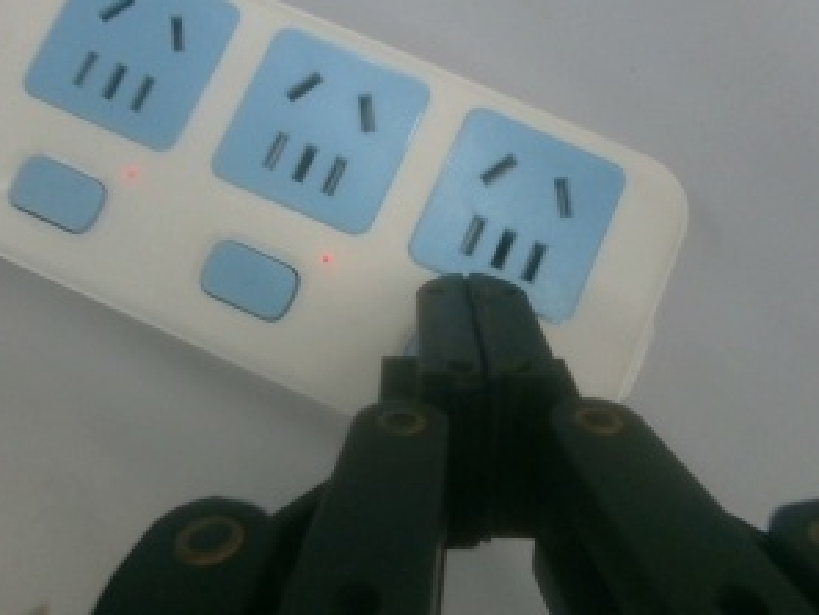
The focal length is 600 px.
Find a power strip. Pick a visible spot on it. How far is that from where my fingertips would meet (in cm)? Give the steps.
Where the fingertips would meet: pixel (460, 318), depth ≈ 11.2 cm
Power strip: pixel (235, 169), depth ≈ 11.8 cm
Forward = object depth − fingertip depth = 11.8 − 11.2 = 0.6 cm
Right of the fingertips ≈ -4.4 cm
Down from the fingertips ≈ -2.9 cm
Distance = √(forward² + right² + down²) = √(0.6² + (-4.4)² + (-2.9)²) = 5.3 cm
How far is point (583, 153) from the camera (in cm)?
12.0
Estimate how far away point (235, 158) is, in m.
0.12
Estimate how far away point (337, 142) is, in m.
0.12
